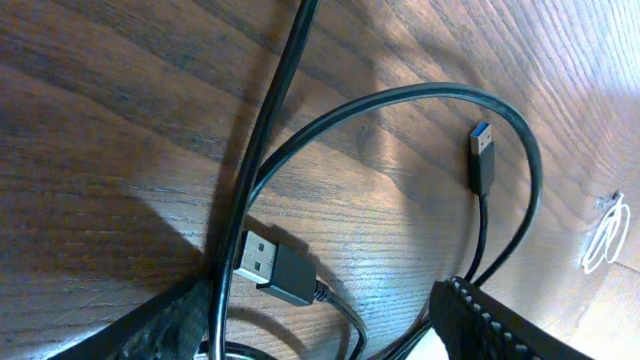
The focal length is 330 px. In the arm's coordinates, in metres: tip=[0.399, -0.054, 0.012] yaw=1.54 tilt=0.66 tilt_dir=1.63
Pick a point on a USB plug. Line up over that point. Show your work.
USB plug: at (483, 151)
Where the gripper would land: (294, 272)
Error right in the image ≈ 0.115 m
Error up in the image ≈ 0.020 m
Image right, in the arm's axes = (cos(yaw), sin(yaw)) = (cos(1.54), sin(1.54)) = (0.031, 1.000)
Image up, in the arm's axes = (-sin(yaw), cos(yaw)) = (-1.000, 0.031)
Move = error right × image right + error up × image up = 0.115 × (0.031, 1.000) + 0.020 × (-1.000, 0.031) = (-0.016, 0.116) m
New position = tip + move = (0.399, -0.054) + (-0.016, 0.116) = (0.383, 0.062) m
Distance to move = √((-0.016)² + 0.116²) = 0.117 m
Lined up already (within 0.02 m)? 0.117 ≥ 0.02, so no
